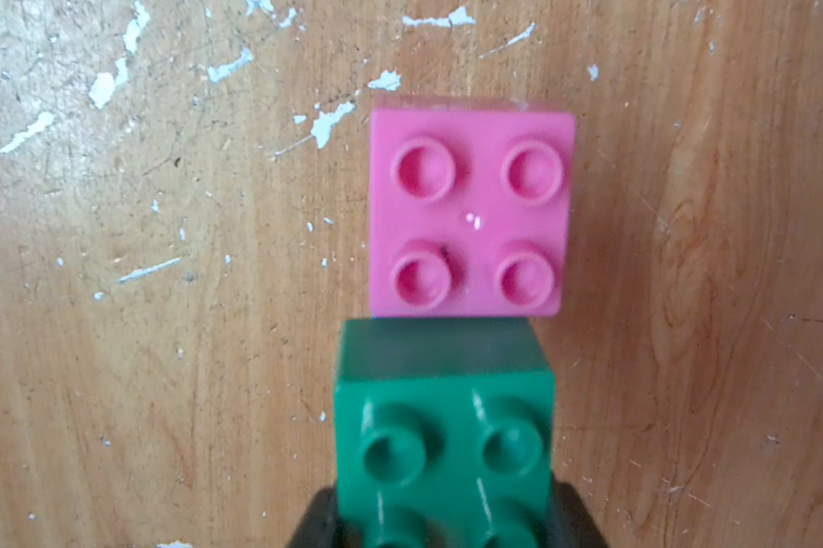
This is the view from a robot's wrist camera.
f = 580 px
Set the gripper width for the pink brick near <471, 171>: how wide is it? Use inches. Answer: 1.2 in or so.
